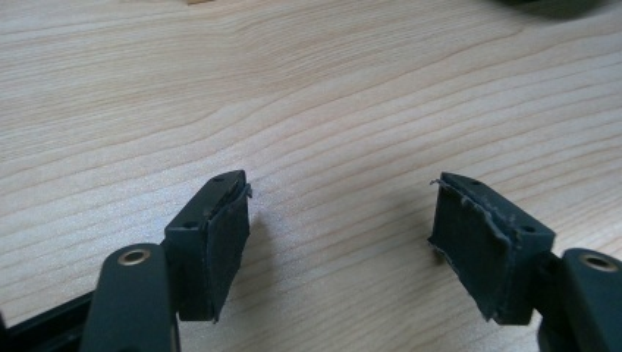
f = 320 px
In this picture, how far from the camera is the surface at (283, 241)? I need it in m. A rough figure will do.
0.11 metres

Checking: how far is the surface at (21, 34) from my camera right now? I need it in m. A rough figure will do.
0.16 metres

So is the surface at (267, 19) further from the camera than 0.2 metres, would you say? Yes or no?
no

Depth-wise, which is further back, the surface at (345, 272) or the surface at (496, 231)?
the surface at (345, 272)

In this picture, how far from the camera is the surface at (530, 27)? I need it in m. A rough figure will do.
0.16 metres

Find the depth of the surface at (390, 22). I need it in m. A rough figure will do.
0.17 metres

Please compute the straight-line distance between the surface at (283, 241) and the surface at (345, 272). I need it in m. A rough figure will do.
0.02 metres

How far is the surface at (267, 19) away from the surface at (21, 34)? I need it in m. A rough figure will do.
0.12 metres

